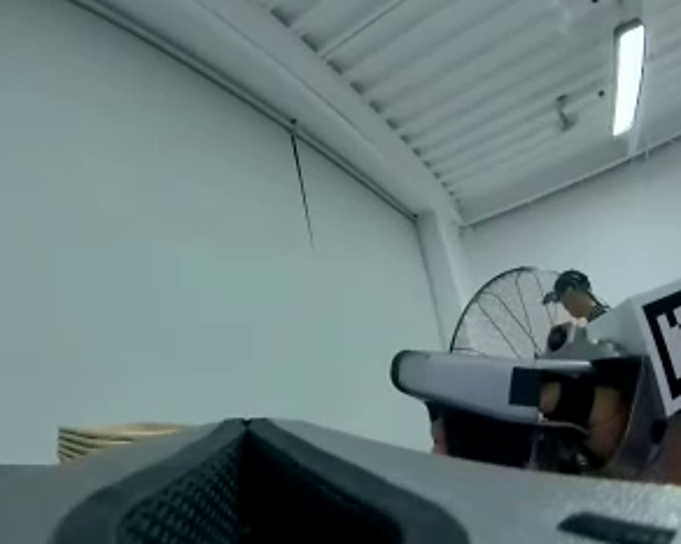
* **pixel (80, 54) z-depth:** 87 cm
* **camera proximity pixel (208, 318) vs pixel (525, 416):** pixel (525, 416)
* **further back: pixel (323, 157) or pixel (194, 171):** pixel (323, 157)
* **nearer to lens (pixel (19, 8) / pixel (451, 257)):** pixel (19, 8)
* **3D distance between pixel (525, 416) and pixel (208, 318):** 104 cm
